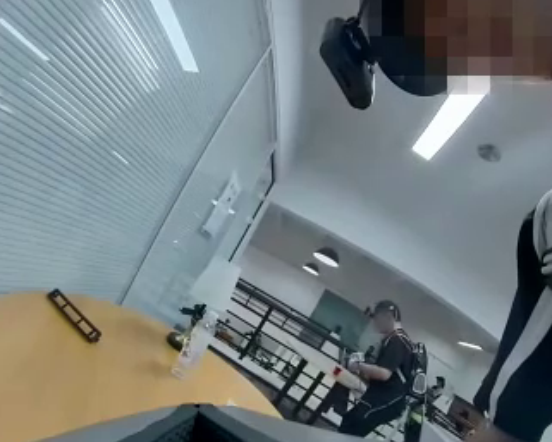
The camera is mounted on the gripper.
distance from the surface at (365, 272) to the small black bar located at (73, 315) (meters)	5.20
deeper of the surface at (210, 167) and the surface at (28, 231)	surface at (210, 167)
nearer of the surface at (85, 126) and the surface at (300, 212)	surface at (85, 126)
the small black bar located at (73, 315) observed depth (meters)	0.55
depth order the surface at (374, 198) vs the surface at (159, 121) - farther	surface at (374, 198)
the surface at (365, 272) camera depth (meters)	5.15
